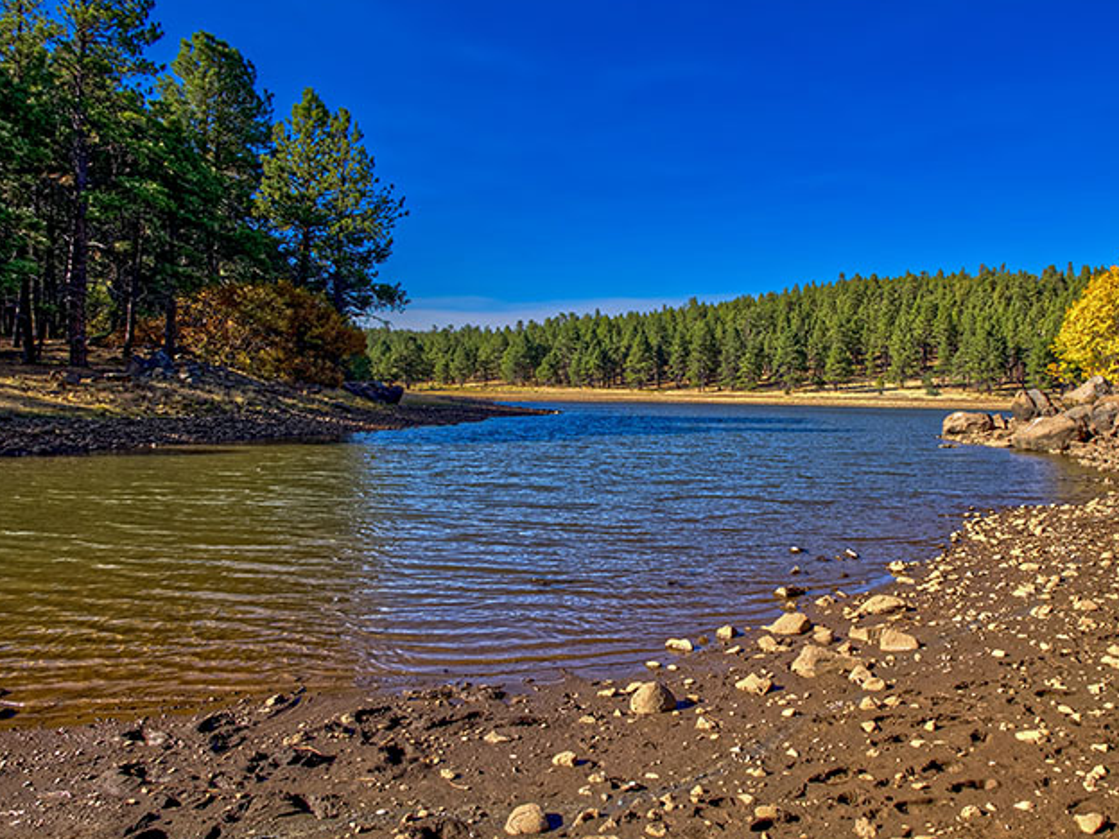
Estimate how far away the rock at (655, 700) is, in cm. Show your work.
Edge pixels: (629, 700), (676, 700)
True size ≈ 39.9 cm
Size in pixels = 676 - 629 = 47 px
Focal length ≈ 690 px
Distance = focal length × true size / size in pixels = 690 × 39.9 / 47 = 585.8 cm
